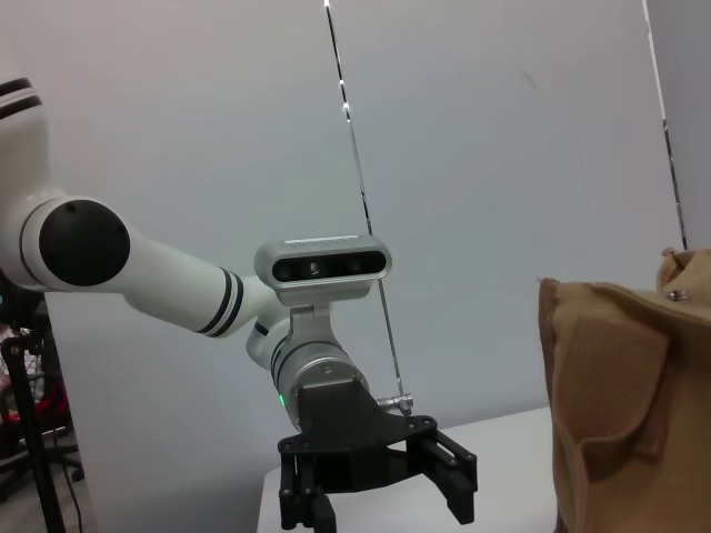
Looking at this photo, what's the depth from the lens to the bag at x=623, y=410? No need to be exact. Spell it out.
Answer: Three hundred thirteen millimetres.
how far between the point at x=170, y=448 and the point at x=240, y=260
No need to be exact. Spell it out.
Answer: Two hundred sixty-three millimetres.
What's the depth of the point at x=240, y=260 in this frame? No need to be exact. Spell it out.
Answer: Eight hundred eighty-two millimetres.
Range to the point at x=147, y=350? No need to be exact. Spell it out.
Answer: Eight hundred seventy-five millimetres.
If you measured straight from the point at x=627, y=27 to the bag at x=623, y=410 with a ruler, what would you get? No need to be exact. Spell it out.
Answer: Seven hundred three millimetres.
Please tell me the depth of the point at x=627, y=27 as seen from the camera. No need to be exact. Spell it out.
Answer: Eight hundred sixty-eight millimetres.
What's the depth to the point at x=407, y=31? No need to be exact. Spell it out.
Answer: Eight hundred seventy-one millimetres.
